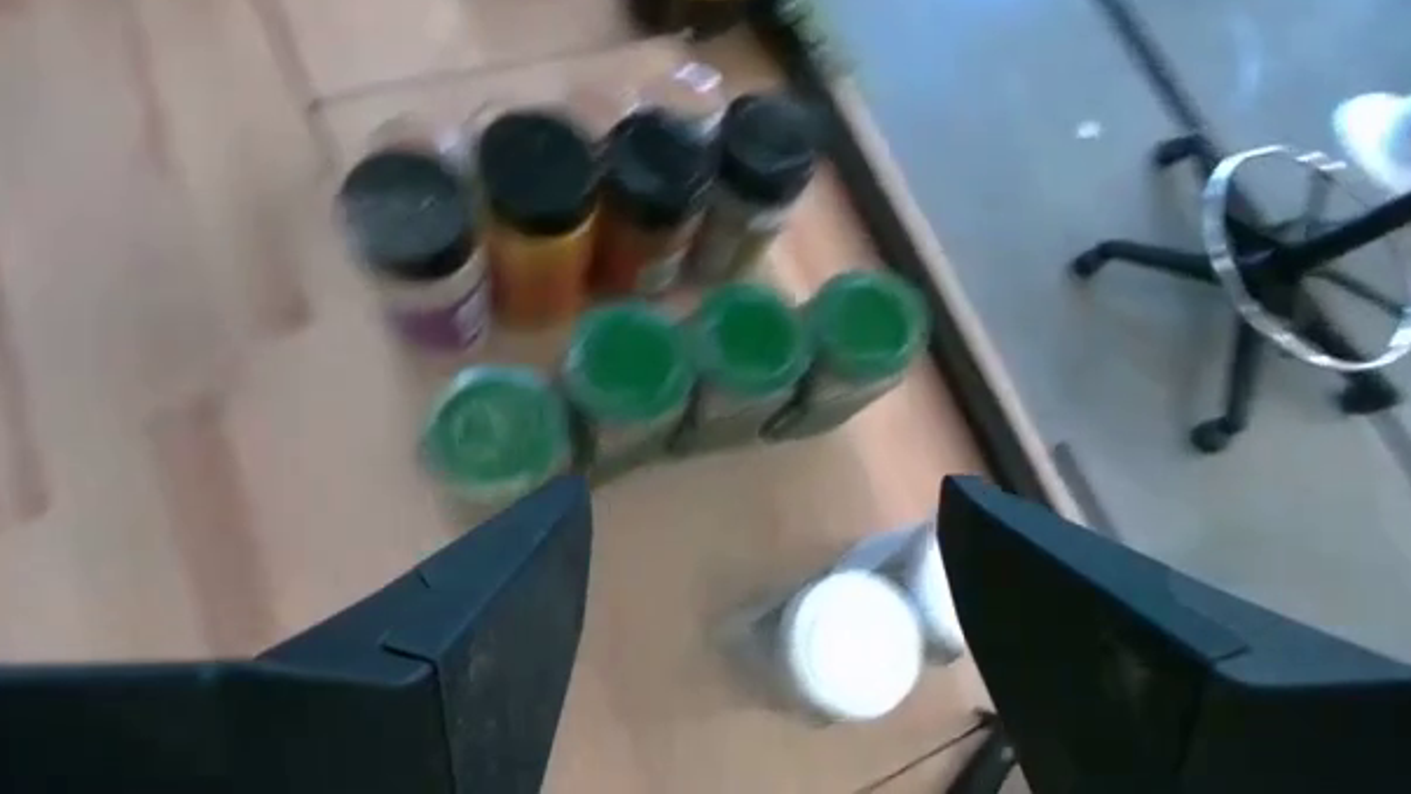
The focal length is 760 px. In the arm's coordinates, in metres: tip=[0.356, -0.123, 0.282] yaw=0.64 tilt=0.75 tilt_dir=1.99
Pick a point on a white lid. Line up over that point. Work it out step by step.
White lid: at (852, 638)
Where the gripper would land: (607, 612)
Error right in the image ≈ 0.070 m
Error up in the image ≈ -0.013 m
Image right, in the arm's axes = (cos(yaw), sin(yaw)) = (cos(0.64), sin(0.64)) = (0.802, 0.597)
Image up, in the arm's axes = (-sin(yaw), cos(yaw)) = (-0.597, 0.802)
Move = error right × image right + error up × image up = 0.070 × (0.802, 0.597) + (-0.013) × (-0.597, 0.802) = (0.064, 0.031) m
Goal = tip + move = (0.356, -0.123) + (0.064, 0.031) = (0.420, -0.092) m
Distance to move = √(0.064² + 0.031²) = 0.071 m
Lined up before the move (within 0.02 m)? 0.071 ≥ 0.02, so no
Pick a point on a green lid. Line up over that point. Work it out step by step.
Green lid: at (866, 312)
Where the gripper would land: (607, 612)
Error right in the image ≈ 0.082 m
Error up in the image ≈ 0.102 m
Image right, in the arm's axes = (cos(yaw), sin(yaw)) = (cos(0.64), sin(0.64)) = (0.802, 0.597)
Image up, in the arm's axes = (-sin(yaw), cos(yaw)) = (-0.597, 0.802)
Move = error right × image right + error up × image up = 0.082 × (0.802, 0.597) + 0.102 × (-0.597, 0.802) = (0.005, 0.131) m
Goal = tip + move = (0.356, -0.123) + (0.005, 0.131) = (0.361, 0.008) m
Distance to move = √(0.005² + 0.131²) = 0.131 m
Lined up before the move (within 0.02 m)? 0.131 ≥ 0.02, so no
